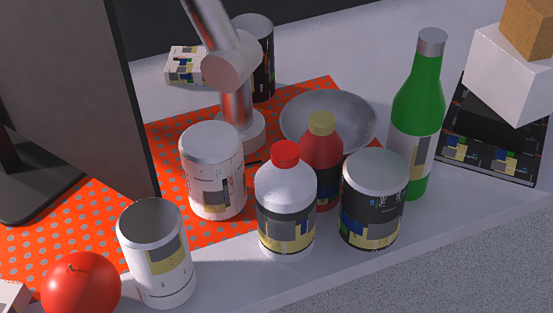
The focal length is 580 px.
How far from the camera would you say the can at pixel (213, 169) is? Answer: Around 0.654m.
What depth does the camera see the bottle at pixel (286, 204) at? Answer: Around 0.604m.
Let me know the depth of the bowl at pixel (346, 110). Answer: Around 0.844m.
Depth of the spot at pixel (163, 18) from the viewer? Answer: Around 1.161m.
If I'm looking through this camera, how far away is the spot at pixel (237, 163)? Answer: Around 0.672m.
For this photo, is the spot at pixel (178, 66) or the spot at pixel (201, 179) closer to the camera? Answer: The spot at pixel (201, 179).
